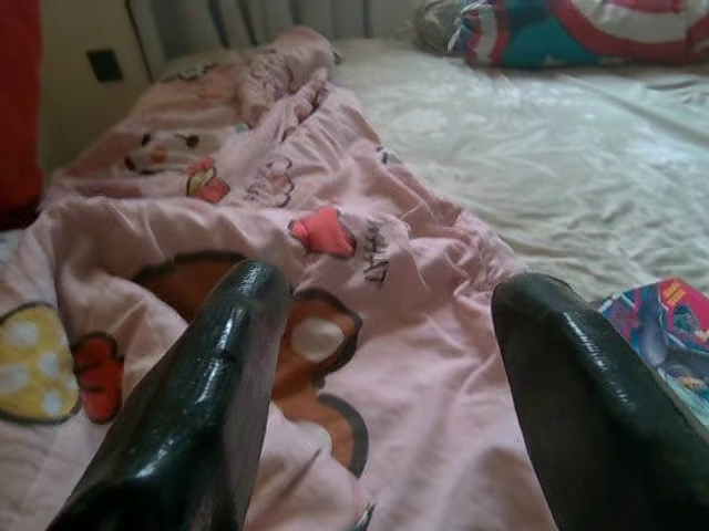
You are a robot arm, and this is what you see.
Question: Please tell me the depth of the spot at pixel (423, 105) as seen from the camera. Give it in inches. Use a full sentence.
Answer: In camera coordinates, the spot at pixel (423, 105) has a depth of 34.5 inches.

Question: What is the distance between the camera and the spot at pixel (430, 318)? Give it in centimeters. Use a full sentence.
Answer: From where the picture was taken, the spot at pixel (430, 318) is about 39.7 centimeters away.

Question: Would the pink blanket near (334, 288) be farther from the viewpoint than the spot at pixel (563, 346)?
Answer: Yes

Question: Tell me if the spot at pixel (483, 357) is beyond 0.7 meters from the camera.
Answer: No

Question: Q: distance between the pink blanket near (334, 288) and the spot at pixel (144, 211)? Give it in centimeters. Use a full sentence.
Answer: The estimated distance from the spot at pixel (144, 211) to the pink blanket near (334, 288) is 15.5 centimeters.

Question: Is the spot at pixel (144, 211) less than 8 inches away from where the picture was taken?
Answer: No

